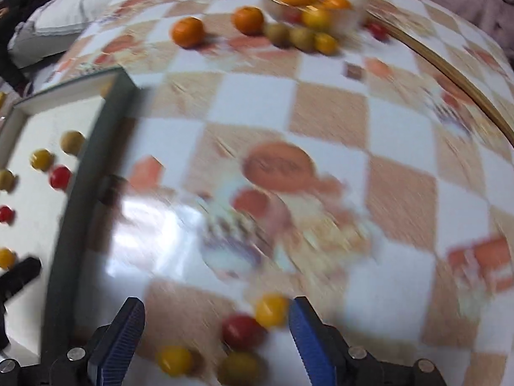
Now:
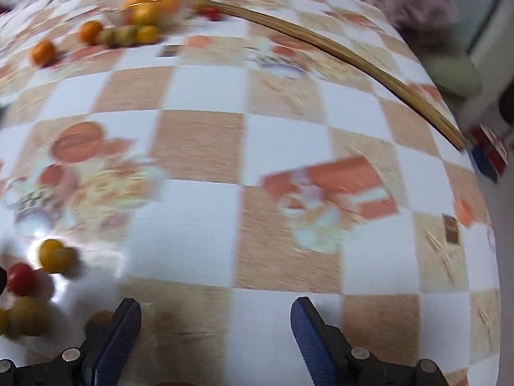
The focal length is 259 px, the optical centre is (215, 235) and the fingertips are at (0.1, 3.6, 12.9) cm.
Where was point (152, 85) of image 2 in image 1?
[349, 116]
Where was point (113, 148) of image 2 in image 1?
[326, 188]
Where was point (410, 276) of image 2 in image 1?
[508, 340]
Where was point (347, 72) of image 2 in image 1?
[495, 136]
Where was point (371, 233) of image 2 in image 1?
[497, 304]
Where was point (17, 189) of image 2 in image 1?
[198, 207]
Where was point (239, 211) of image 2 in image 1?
[432, 280]
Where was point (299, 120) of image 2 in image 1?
[472, 192]
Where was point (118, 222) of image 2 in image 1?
[341, 278]
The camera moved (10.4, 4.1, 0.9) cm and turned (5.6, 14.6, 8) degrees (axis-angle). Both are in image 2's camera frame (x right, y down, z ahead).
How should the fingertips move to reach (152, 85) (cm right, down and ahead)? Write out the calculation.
Match in image 1: (349, 116)
Lens distortion: too large to triangulate
Depth by eye ≈ 19.3 cm
Right of the camera ≈ -5.5 cm
Down from the camera ≈ -13.1 cm
Offset = (right, down, depth) − fingertips = (-5.5, -13.1, 19.3) − (0.1, 3.6, 12.9) = (-5.6, -16.7, 6.4) cm
Would closing now pinch that exact spot? no
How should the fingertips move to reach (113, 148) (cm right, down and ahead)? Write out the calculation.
Match in image 1: (326, 188)
Lens distortion: too large to triangulate
Depth by eye ≈ 17.2 cm
Right of the camera ≈ -7.5 cm
Down from the camera ≈ -6.4 cm
Offset = (right, down, depth) − fingertips = (-7.5, -6.4, 17.2) − (0.1, 3.6, 12.9) = (-7.6, -10.0, 4.3) cm
Would closing now pinch that exact spot? no
